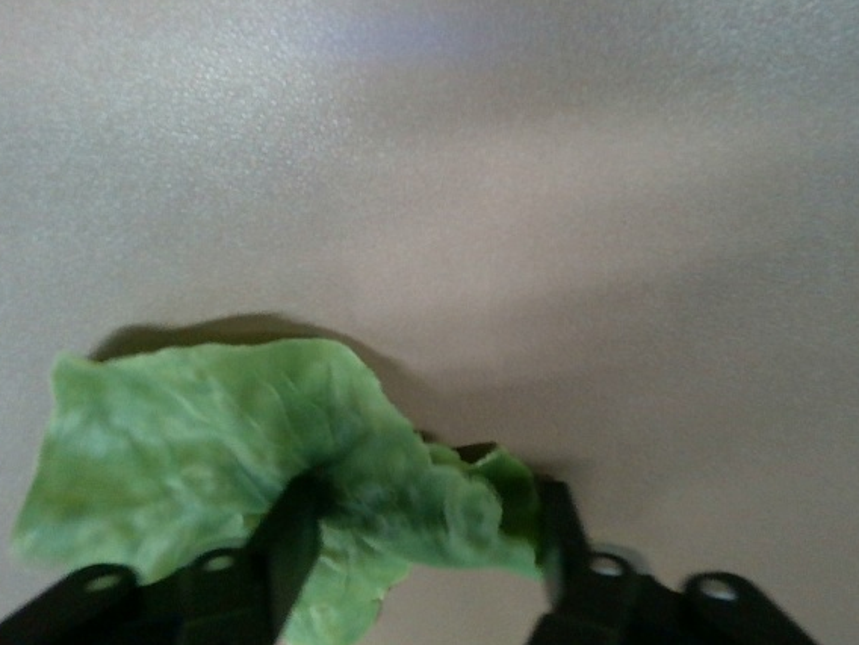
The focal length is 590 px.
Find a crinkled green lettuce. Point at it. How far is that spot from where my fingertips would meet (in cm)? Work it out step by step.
Where the fingertips would meet: at (429, 525), depth ≈ 16.4 cm
Crinkled green lettuce: at (170, 448), depth ≈ 13.9 cm
Ahead = object depth - fingertip depth = 13.9 - 16.4 = -2.5 cm
Right of the fingertips ≈ -6.0 cm
Down from the fingertips ≈ -2.7 cm
Straight-line distance = √(ahead² + right² + down²) = √((-2.5)² + (-6.0)² + (-2.7)²) = 7.0 cm
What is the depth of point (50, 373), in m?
0.147
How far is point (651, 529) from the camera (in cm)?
15.6
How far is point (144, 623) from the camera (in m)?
0.105
